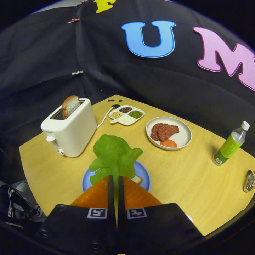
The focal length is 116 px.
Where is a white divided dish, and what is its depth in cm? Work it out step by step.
Position in the image: (126, 116)
Edge pixels: (108, 115), (143, 115)
Apparent size = 143 − 108 = 35 px
Actual size ≈ 18.2 cm
Distance = focal length × actual size / apparent size = 116 × 18.2 / 35 = 60.3 cm
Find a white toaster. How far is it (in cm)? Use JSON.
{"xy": [70, 133], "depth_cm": 34.4}
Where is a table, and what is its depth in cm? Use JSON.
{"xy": [192, 177], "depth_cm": 30.1}
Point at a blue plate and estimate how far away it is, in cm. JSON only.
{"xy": [141, 173], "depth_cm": 32.8}
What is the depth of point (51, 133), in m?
0.317
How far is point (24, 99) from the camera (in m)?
0.682
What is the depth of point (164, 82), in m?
0.540
